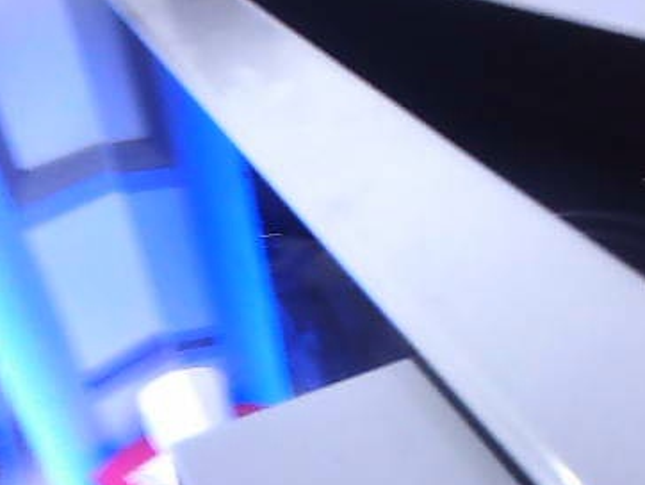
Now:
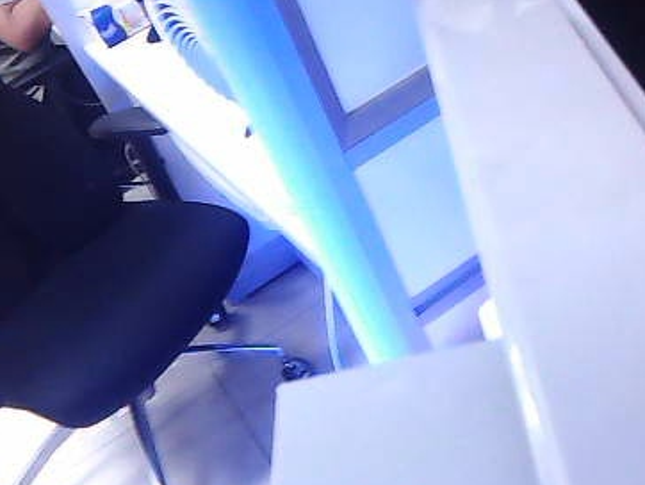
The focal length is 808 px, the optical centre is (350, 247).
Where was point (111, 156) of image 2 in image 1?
out of view
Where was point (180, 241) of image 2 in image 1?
out of view
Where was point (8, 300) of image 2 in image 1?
out of view
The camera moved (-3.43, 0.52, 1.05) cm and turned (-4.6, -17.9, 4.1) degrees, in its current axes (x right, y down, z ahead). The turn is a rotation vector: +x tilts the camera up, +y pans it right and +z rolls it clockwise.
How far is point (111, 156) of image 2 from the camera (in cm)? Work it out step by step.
Same point in image 1: out of view, so can't triangulate
Depth by eye ≈ 111.5 cm
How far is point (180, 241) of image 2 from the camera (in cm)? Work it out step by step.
Same point in image 1: out of view, so can't triangulate
Depth by eye ≈ 102.2 cm
